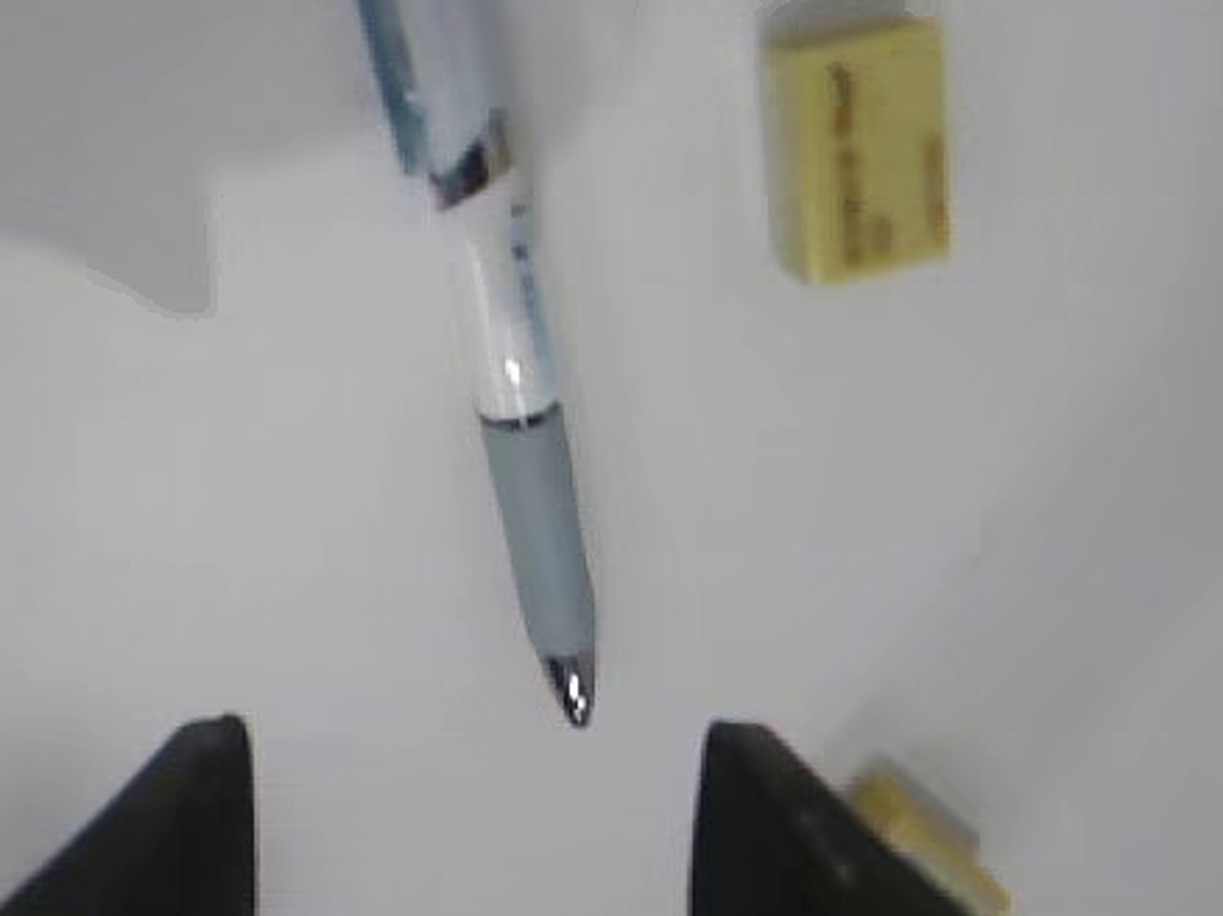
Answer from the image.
1. Centring the yellow eraser at x=855, y=101 horizontally in the frame: does it need to travel right or left?
A: right
B: left
B
2. Would the yellow eraser at x=855, y=101 turn out too wide for fingers spreading to 1.9 inches?
A: No
B: Yes
A
